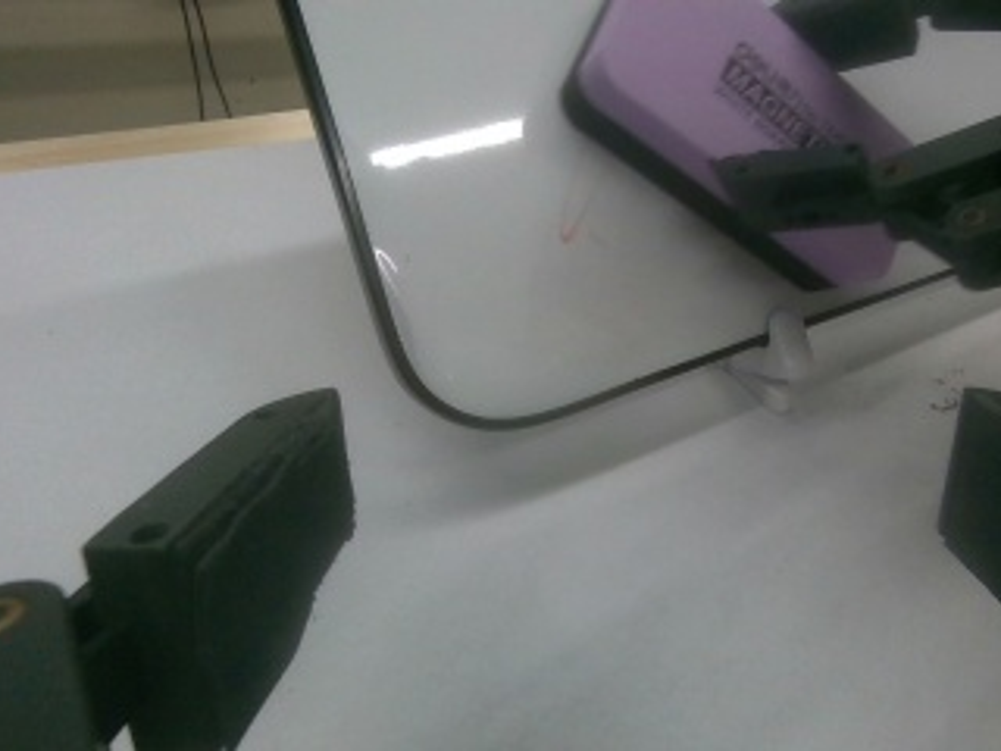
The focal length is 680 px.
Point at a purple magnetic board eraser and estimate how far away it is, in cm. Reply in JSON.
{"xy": [702, 86], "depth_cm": 18.1}
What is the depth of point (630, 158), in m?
0.188
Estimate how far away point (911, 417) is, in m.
0.238
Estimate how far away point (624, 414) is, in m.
0.228
